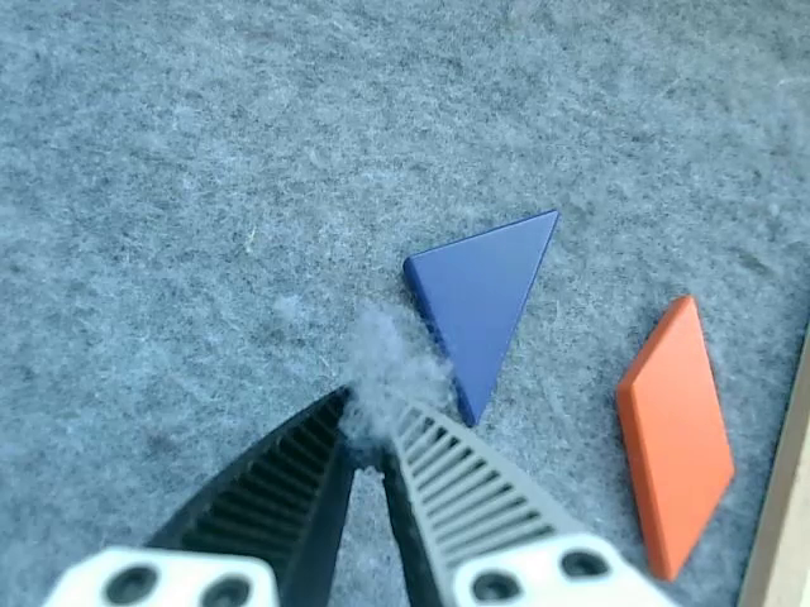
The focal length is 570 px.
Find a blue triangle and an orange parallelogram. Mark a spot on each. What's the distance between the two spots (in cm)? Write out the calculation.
Blue triangle: pixel (471, 283), depth ≈ 14.6 cm
Orange parallelogram: pixel (673, 429), depth ≈ 14.4 cm
Difference across the image ≈ 6.3 cm
Depth difference = 14.6 - 14.4 = 0.2 cm
Total distance = sqrt(difference across the image^2 + depth difference^2) = sqrt(6.3^2 + 0.2^2) = 6.3 cm
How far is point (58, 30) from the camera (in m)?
0.156
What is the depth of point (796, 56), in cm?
18.9
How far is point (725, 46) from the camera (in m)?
0.186
